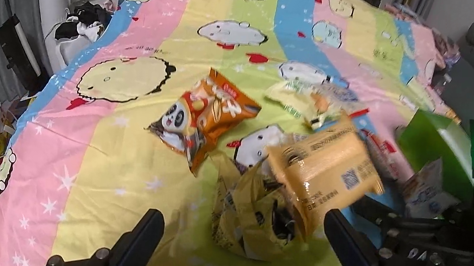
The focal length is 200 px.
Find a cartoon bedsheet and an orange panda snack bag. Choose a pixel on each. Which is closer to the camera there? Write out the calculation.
Cartoon bedsheet: at (83, 170), depth ≈ 13.7 cm
Orange panda snack bag: at (214, 106), depth ≈ 16.3 cm
Compare the depths: 13.7 < 16.3
Answer: cartoon bedsheet
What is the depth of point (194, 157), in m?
0.151
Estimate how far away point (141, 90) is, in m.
0.219
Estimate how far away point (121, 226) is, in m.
0.122
